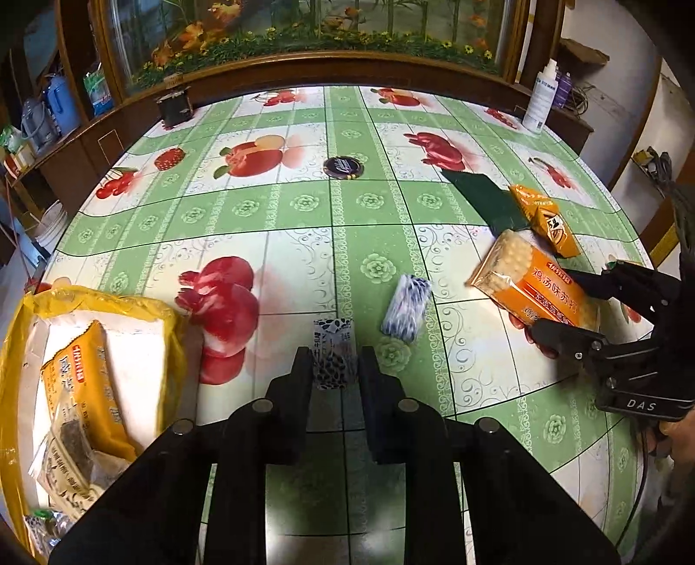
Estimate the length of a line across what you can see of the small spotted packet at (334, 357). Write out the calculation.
Actual size ~ 3.6 cm
Endpoints: (332, 318), (336, 388)
Size in the image = sqrt((336 - 332)**2 + (388 - 318)**2) = 70 px
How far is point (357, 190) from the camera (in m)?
0.213
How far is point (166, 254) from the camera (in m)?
0.179
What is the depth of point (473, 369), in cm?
13.3
